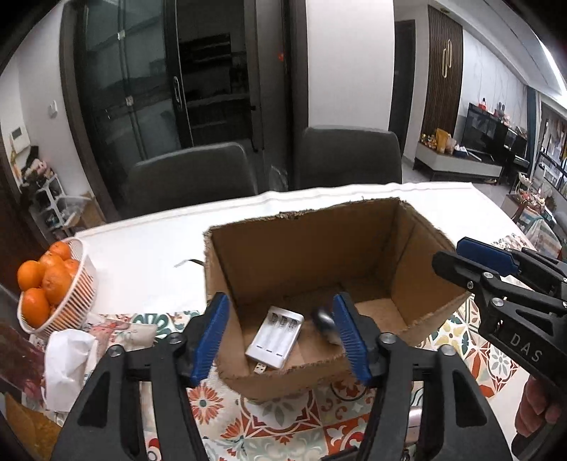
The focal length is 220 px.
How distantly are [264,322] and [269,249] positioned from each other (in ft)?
0.313

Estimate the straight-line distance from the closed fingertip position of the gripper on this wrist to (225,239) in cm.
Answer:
10.3

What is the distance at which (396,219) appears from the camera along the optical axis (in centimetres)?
25.0

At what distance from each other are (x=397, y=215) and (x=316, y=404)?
251 mm

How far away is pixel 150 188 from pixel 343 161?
0.606 m

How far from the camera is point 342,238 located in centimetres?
25.1

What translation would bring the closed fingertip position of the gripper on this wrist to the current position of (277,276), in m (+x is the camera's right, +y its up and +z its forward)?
(-0.004, -0.008, 0.137)

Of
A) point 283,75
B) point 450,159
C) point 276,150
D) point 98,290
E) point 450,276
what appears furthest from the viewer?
point 450,159

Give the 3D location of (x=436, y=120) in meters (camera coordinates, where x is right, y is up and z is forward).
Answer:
(1.928, 1.496, 1.871)

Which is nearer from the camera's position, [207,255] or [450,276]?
[450,276]

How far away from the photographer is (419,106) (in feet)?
6.169

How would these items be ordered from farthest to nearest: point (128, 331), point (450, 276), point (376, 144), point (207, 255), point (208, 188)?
point (376, 144), point (208, 188), point (128, 331), point (207, 255), point (450, 276)

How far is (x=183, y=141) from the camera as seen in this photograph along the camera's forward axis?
119.1cm

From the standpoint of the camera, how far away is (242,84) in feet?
5.513

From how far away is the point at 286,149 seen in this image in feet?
4.872

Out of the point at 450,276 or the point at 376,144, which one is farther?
the point at 376,144

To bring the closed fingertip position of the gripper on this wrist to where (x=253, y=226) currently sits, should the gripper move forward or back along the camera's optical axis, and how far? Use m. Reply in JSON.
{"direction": "forward", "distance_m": 0.078}

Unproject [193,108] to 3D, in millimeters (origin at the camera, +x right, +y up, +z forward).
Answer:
(-944, 1430, 1892)

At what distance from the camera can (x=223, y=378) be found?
0.107 metres

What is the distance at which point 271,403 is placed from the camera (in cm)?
20.5

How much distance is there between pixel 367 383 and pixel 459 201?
70.2 centimetres

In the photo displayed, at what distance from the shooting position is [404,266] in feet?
0.830

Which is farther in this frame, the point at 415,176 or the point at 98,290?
the point at 415,176

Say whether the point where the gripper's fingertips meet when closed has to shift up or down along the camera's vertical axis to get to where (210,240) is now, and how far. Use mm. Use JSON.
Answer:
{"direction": "up", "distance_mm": 35}

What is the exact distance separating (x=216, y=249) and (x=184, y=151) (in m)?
0.442

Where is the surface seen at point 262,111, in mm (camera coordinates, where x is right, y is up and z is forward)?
(-129, 875, 1287)

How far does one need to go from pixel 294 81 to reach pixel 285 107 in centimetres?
25.9
